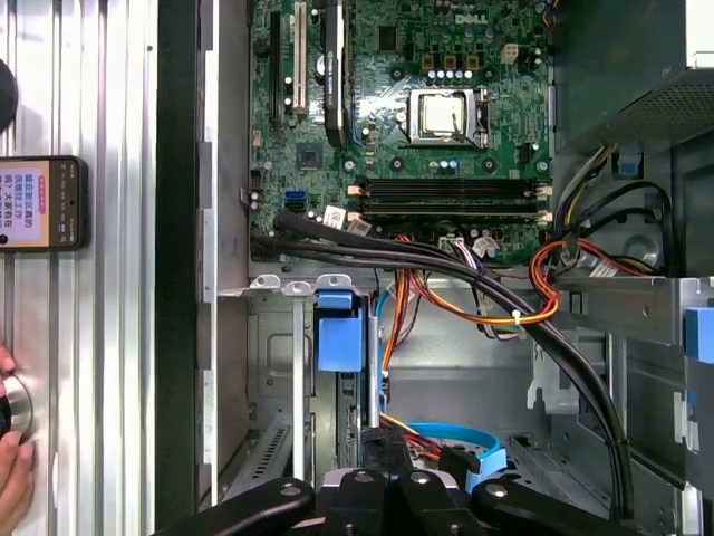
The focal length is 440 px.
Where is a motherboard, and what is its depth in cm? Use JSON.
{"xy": [399, 111], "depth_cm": 36.0}
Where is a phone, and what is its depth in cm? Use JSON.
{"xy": [42, 189], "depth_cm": 36.5}
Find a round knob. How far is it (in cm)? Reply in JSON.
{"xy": [16, 407], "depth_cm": 37.6}
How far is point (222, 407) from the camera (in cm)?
28.7
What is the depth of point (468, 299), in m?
0.374
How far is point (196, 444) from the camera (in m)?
0.203
